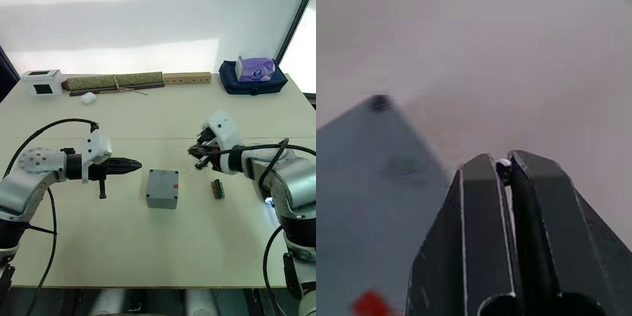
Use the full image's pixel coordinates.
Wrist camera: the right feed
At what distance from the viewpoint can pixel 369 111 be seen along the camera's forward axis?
166 mm

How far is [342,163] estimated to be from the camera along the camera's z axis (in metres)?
0.158

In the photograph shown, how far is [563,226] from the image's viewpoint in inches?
2.70

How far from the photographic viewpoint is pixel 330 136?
0.163 meters

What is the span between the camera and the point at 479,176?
3.11 inches

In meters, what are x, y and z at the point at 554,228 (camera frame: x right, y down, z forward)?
(0.012, 0.010, 0.068)

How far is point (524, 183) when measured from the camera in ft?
0.255

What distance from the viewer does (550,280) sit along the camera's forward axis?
0.205 feet

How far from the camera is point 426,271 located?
6.6 cm

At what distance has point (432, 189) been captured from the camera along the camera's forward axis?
0.152 meters
